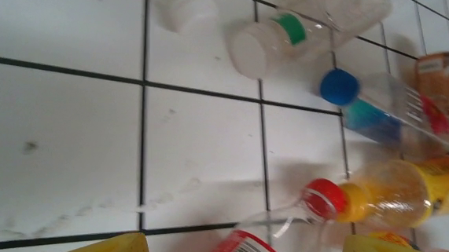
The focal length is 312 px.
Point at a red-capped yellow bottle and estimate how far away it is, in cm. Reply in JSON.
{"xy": [399, 189], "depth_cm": 26.4}
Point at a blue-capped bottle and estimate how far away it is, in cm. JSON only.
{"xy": [376, 107], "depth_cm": 28.0}
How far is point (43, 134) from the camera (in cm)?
17.7
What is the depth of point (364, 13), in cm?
31.0
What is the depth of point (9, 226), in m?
0.161
